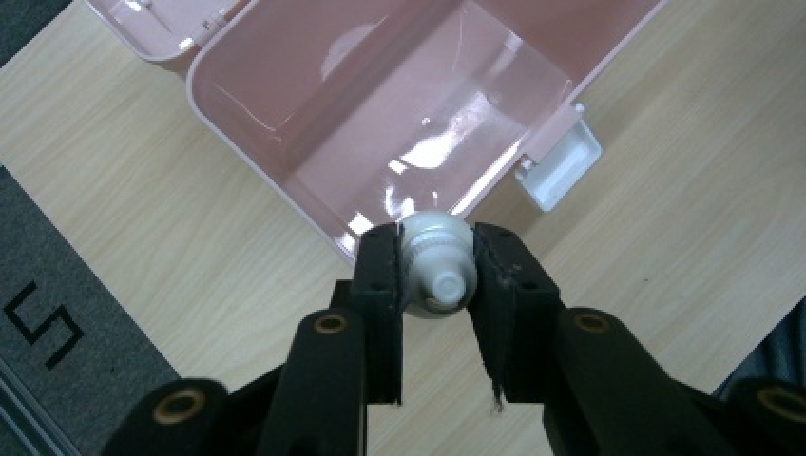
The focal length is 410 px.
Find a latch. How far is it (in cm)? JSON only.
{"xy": [559, 166], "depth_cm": 20.8}
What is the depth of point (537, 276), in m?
0.081
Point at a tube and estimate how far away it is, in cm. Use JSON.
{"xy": [438, 272], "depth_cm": 9.3}
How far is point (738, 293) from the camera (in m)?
0.295
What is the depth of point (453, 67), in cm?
32.9
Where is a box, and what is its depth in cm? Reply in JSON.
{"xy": [286, 133], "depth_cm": 31.8}
